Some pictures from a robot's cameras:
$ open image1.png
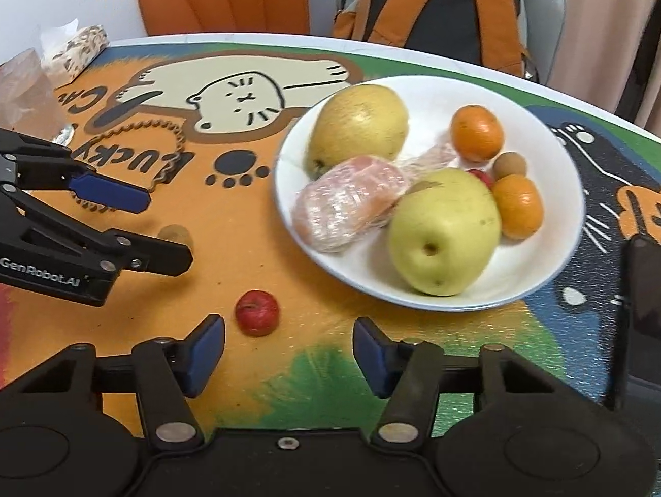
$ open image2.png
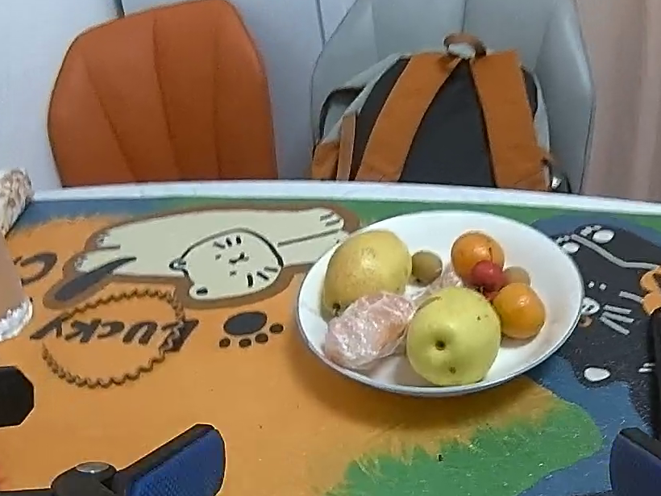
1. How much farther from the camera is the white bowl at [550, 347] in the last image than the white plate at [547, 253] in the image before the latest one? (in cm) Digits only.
19.4
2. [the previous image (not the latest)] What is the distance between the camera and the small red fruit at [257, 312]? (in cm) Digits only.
20.8
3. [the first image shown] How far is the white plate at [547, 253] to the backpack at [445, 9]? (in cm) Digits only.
52.4
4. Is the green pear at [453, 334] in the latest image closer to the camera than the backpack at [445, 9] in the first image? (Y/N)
Y
